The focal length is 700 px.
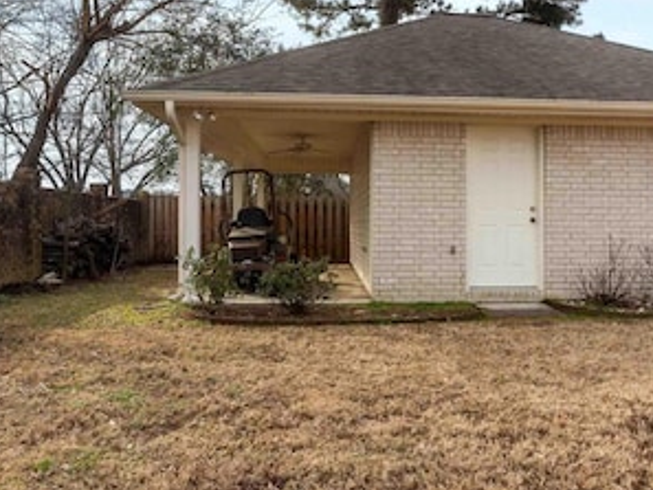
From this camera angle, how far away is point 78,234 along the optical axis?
13.0 m

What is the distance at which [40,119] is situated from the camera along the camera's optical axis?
14885 millimetres

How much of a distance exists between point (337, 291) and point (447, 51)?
3.79 meters

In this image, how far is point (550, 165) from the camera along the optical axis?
28.3ft

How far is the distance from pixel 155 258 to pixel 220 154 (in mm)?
4574

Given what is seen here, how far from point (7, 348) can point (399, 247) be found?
4.36m

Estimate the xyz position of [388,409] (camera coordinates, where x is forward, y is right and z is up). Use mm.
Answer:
(4422, 397, -1011)

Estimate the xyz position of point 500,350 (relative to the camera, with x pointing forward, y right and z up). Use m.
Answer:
(6.11, 1.54, -0.92)

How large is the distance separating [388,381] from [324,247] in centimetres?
1118

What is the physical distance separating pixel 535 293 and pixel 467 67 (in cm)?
313

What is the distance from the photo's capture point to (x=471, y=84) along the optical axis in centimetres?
845

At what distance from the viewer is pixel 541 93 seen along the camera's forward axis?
322 inches

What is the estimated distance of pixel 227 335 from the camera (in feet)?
23.2

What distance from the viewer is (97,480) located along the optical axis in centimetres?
348

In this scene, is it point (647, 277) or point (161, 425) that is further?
point (647, 277)

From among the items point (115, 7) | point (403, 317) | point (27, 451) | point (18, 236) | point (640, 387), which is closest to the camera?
point (27, 451)

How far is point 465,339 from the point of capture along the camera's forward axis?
21.8 feet

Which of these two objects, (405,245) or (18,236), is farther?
(18,236)

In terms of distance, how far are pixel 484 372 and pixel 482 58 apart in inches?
222

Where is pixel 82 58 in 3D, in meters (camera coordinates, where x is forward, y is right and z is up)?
(15.13, -5.14, 4.01)

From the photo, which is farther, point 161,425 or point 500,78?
point 500,78

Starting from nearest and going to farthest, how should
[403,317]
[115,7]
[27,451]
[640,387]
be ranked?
[27,451]
[640,387]
[403,317]
[115,7]

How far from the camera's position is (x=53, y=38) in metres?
16.5
